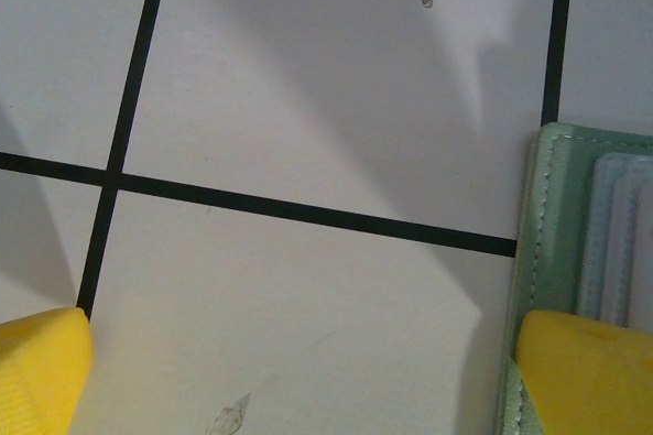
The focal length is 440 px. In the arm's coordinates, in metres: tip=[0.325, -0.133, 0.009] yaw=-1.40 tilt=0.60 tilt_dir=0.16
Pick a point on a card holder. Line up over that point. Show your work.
Card holder: at (566, 151)
Where the gripper would land: (304, 327)
Offset right in the image ~ 0.062 m
Offset up in the image ~ 0.040 m
Image right, in the arm's axes = (cos(yaw), sin(yaw)) = (cos(-1.40), sin(-1.40)) = (0.170, -0.985)
Image up, in the arm's axes = (-sin(yaw), cos(yaw)) = (0.985, 0.170)
Move = offset right * image right + offset up * image up = 0.062 * (0.170, -0.985) + 0.040 * (0.985, 0.170) = (0.050, -0.054) m
Goal = tip + move = (0.325, -0.133) + (0.050, -0.054) = (0.375, -0.187) m
Length of the move = sqrt(0.050**2 + (-0.054)**2) = 0.074 m
Lined up already (within 0.02 m)? 0.074 >= 0.02, so no
